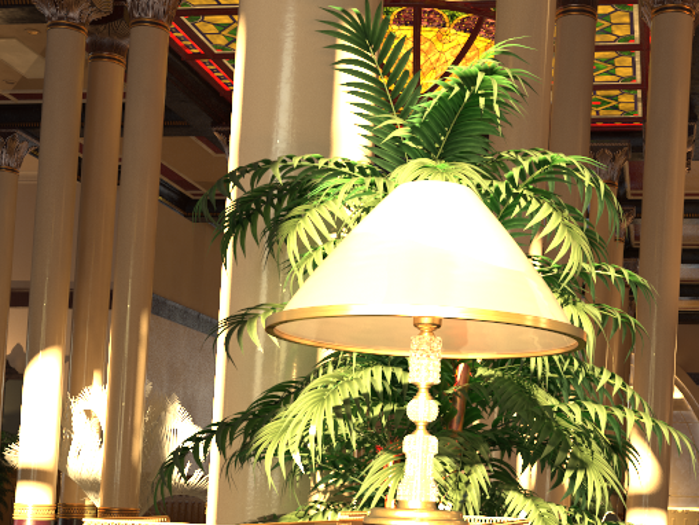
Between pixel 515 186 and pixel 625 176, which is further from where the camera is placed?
pixel 625 176

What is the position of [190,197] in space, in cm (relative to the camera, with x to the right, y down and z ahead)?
(-278, -108, 2170)

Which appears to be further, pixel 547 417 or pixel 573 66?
pixel 573 66

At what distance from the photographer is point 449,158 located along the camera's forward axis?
2455 millimetres

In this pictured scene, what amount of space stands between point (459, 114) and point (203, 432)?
789mm

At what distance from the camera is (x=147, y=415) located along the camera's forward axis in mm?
11678

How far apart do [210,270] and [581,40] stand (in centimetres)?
1362

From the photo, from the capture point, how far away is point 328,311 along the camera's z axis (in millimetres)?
1412

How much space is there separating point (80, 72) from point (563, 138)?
15.2ft

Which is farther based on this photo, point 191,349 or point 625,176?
point 191,349

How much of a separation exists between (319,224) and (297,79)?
28.7 inches

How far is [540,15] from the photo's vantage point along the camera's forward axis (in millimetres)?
7116

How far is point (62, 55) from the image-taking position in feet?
38.7

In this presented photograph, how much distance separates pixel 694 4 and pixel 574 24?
103cm

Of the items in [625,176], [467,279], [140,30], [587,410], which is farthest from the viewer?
[625,176]

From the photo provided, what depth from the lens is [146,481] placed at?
11.5 meters

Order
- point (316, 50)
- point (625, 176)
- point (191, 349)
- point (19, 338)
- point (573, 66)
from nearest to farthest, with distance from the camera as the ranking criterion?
point (316, 50) < point (573, 66) < point (625, 176) < point (19, 338) < point (191, 349)

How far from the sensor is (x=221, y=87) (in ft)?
51.9

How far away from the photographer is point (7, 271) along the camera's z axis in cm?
1709

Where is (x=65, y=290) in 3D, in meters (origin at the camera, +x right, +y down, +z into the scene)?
(-2.63, 0.29, 11.50)

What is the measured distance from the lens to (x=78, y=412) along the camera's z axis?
11.6 m

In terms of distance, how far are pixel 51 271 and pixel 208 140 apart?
7.18 meters

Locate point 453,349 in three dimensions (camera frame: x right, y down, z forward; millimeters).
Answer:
(155, 128, 1761)
